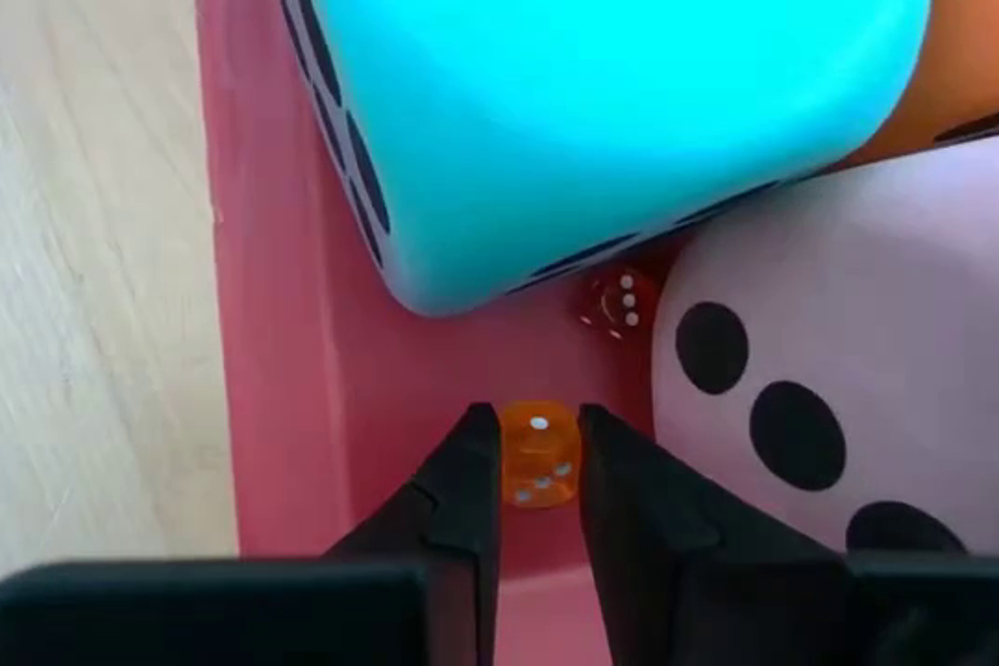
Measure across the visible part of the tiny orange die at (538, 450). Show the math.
True size ≈ 1.9 cm
Edge pixels: (534, 400), (543, 507)
Apparent size = √((543 - 534)² + (507 - 400)²) = 107 px
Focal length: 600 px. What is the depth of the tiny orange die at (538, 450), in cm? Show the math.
Distance from the camera = focal length × true size / apparent size = 600 × 1.9 / 107 = 10.7 cm
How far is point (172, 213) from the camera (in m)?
0.130
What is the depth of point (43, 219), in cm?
12.5
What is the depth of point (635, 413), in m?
0.146
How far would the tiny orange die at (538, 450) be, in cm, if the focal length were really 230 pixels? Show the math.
Distance from the camera = focal length × true size / apparent size = 230 × 1.9 / 107 = 4.1 cm
